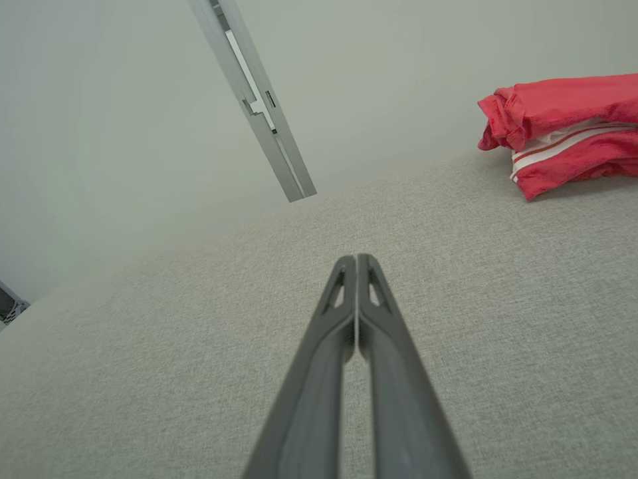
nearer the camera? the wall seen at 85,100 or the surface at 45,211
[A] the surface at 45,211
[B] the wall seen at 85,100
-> B
